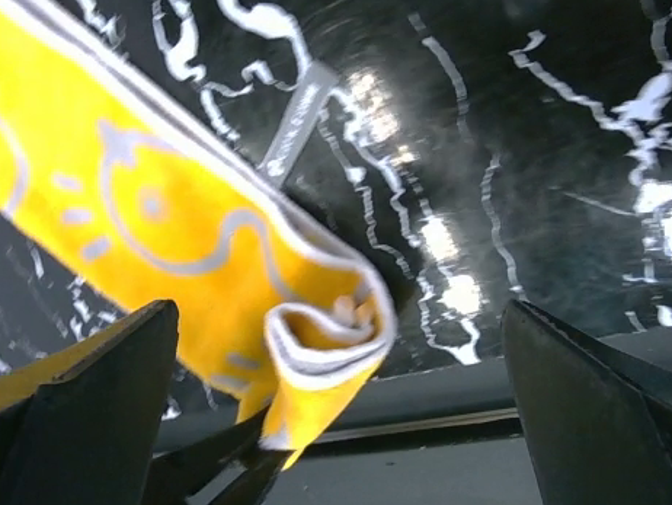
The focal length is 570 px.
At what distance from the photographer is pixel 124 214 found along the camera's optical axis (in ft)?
0.972

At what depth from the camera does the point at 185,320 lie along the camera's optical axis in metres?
0.312

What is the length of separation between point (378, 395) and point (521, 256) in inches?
4.55

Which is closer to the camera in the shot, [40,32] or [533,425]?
[533,425]

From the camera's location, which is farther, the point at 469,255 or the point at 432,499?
the point at 432,499

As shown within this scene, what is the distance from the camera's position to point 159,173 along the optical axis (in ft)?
0.903

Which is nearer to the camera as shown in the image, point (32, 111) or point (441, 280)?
point (441, 280)

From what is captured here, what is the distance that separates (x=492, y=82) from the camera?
20.3cm

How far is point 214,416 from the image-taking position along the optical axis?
0.355 meters

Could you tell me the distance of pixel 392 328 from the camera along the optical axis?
0.246 meters

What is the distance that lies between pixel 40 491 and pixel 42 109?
0.248 meters

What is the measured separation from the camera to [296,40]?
225 mm

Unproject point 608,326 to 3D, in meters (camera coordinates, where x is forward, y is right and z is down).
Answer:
(0.229, 0.111, 0.030)

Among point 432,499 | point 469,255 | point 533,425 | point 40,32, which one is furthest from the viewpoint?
point 432,499

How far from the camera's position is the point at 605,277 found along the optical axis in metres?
0.220

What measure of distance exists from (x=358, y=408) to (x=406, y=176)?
143 mm

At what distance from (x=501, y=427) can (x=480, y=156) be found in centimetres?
13.9

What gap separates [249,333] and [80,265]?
0.111 meters

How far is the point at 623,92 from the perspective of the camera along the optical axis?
0.189 meters

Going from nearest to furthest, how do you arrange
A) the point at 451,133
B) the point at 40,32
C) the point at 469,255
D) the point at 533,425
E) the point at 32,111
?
the point at 533,425 → the point at 451,133 → the point at 469,255 → the point at 40,32 → the point at 32,111

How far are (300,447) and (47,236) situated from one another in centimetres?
18.9

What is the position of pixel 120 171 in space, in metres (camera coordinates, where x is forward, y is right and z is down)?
(0.284, -0.108, -0.041)

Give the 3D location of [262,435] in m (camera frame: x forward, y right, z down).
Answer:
(0.260, -0.033, 0.083)
